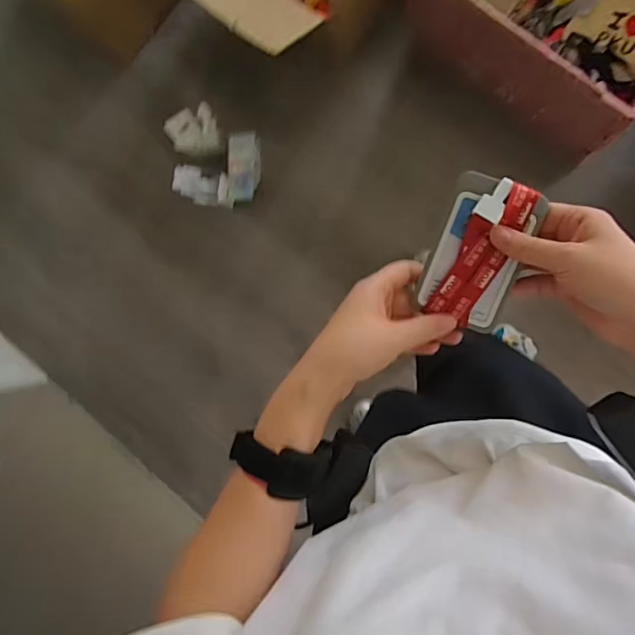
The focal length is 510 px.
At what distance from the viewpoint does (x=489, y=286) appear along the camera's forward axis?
0.396m

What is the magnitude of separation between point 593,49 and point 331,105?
0.604 metres

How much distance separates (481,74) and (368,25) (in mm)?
295

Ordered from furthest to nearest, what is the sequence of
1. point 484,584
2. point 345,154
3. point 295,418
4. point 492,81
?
point 345,154
point 492,81
point 295,418
point 484,584

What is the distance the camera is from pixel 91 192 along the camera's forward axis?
4.776ft

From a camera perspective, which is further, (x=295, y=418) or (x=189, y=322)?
(x=189, y=322)

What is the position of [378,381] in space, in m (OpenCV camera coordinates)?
(0.150, 0.156, 1.257)

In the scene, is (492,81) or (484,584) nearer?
(484,584)

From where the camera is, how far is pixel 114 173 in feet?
4.710

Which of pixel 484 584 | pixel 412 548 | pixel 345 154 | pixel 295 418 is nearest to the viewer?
pixel 484 584

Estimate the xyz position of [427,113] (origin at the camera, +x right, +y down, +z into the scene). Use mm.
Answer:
(282, -520, 1314)

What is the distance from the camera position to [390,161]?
137.0 centimetres

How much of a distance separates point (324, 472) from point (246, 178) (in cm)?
109.1

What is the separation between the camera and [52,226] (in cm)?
146.2

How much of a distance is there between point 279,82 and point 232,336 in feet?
2.190

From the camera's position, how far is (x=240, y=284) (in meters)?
1.409

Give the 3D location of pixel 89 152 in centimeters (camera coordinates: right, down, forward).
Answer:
(-64.3, -46.4, 145.0)

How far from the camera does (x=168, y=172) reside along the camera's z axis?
140.8 cm

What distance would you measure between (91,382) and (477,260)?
1.318m

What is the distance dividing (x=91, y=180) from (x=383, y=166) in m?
0.822

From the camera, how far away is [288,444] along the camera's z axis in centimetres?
35.7

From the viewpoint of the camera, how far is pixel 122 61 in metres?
1.412

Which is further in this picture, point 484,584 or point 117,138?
point 117,138
